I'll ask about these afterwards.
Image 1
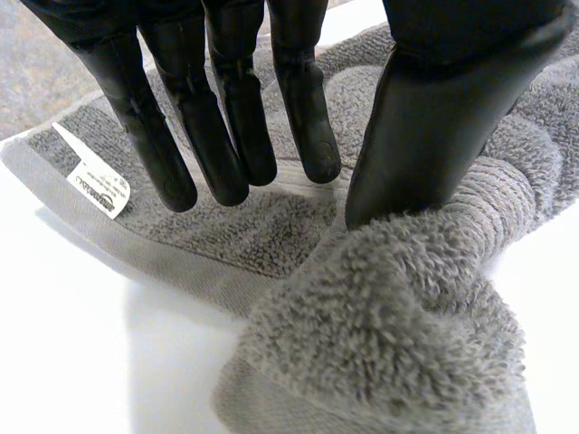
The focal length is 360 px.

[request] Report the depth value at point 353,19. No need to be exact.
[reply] 640 mm
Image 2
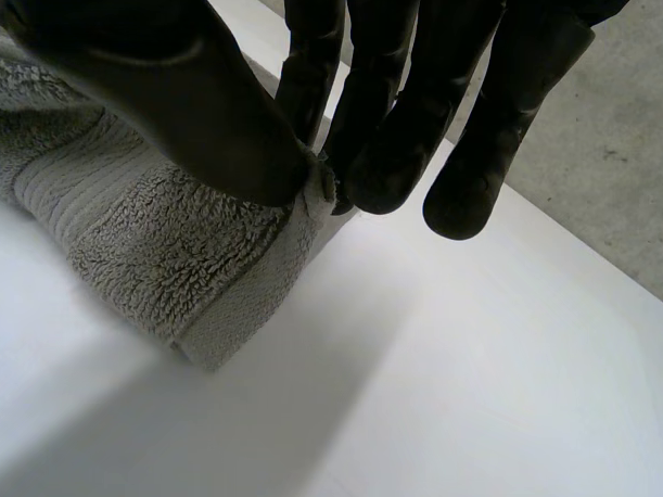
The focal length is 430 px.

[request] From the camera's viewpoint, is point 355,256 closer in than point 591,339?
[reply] yep
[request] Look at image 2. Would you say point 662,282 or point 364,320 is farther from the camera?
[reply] point 662,282
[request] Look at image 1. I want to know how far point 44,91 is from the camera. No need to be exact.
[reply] 530 mm
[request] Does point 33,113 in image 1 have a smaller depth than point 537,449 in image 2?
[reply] nope
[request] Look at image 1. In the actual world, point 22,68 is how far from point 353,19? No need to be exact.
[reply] 537 mm
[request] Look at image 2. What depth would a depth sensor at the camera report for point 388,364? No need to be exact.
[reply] 224 mm
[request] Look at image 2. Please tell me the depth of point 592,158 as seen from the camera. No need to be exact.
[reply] 554 mm
